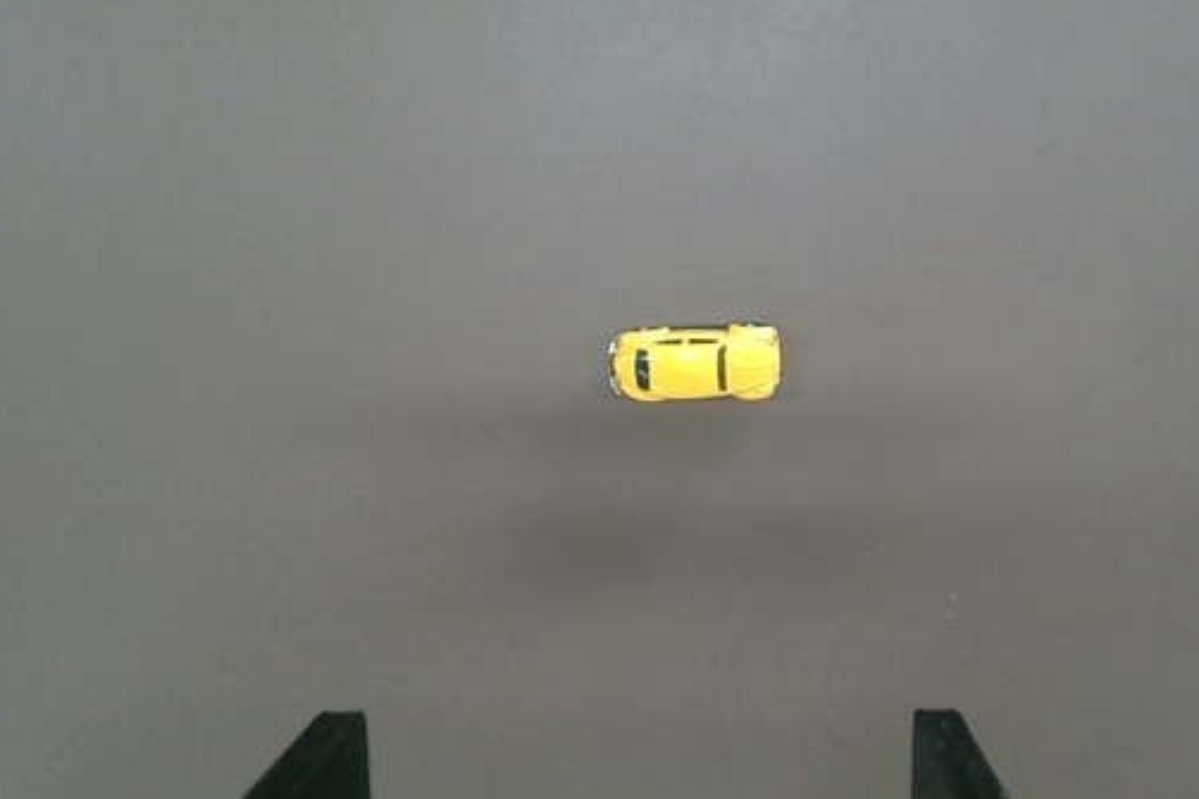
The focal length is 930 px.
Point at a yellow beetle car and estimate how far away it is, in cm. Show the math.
Pixel: (671, 363)
Edges: (609, 361), (780, 361)
Size in the image = 780 - 609 = 171 px
Actual size ≈ 10.9 cm
Depth = focal length * actual size / size in the image = 930 * 10.9 / 171 = 59.3 cm
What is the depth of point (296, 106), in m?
0.577
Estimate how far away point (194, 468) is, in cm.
62.6
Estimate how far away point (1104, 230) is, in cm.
58.8
